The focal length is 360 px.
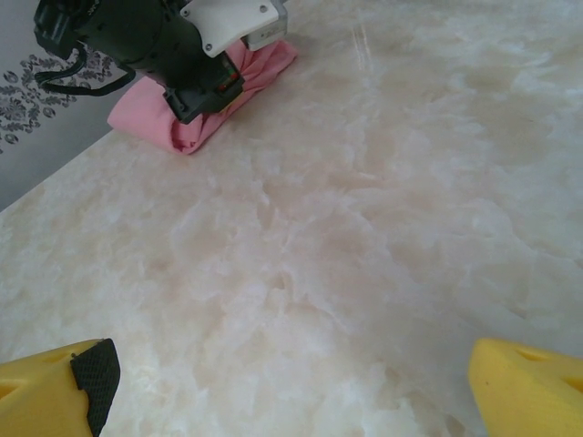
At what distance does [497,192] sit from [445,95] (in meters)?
0.11

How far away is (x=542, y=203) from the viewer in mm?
221

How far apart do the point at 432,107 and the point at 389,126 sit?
38 millimetres

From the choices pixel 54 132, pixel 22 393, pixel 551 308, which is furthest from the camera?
pixel 54 132

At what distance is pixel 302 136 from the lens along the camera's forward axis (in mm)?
337

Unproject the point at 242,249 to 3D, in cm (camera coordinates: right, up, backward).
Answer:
(-3.8, -2.2, -28.2)

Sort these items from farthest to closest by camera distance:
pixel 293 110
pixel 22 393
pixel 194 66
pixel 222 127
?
pixel 222 127 → pixel 293 110 → pixel 194 66 → pixel 22 393

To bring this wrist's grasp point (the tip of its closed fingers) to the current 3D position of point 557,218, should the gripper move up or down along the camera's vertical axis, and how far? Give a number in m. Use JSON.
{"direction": "up", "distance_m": 0.038}

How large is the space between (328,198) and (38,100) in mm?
432

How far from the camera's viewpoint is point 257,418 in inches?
8.12

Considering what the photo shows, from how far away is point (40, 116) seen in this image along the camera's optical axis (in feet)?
1.57

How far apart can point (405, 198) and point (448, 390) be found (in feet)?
0.42

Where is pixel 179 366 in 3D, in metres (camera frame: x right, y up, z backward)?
(-0.076, -0.098, -0.243)

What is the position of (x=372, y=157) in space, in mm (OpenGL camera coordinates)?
(65, 53, -292)

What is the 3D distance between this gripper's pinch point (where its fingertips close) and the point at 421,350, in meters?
0.13

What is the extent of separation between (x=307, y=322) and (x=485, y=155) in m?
0.17

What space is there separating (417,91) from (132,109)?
11.41 inches

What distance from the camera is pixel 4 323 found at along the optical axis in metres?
0.33

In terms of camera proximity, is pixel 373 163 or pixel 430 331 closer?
pixel 430 331

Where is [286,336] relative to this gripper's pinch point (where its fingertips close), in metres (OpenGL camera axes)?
(-0.004, -0.038, -0.136)

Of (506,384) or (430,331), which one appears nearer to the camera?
(506,384)

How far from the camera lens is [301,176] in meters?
0.31

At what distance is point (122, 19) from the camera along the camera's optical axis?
22.7 centimetres

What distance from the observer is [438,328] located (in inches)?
7.90

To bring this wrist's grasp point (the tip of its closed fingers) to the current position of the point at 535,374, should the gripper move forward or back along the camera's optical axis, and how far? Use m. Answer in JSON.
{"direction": "back", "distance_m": 0.023}

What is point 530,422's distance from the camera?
0.234ft

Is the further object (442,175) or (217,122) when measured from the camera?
(217,122)
